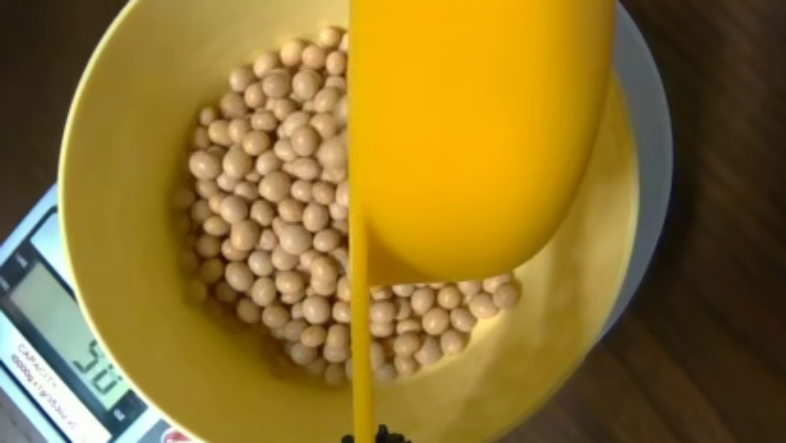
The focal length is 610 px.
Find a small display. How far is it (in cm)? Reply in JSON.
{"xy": [45, 303], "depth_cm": 19.9}
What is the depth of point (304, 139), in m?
0.152
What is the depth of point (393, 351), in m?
0.160
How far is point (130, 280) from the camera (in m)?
0.142
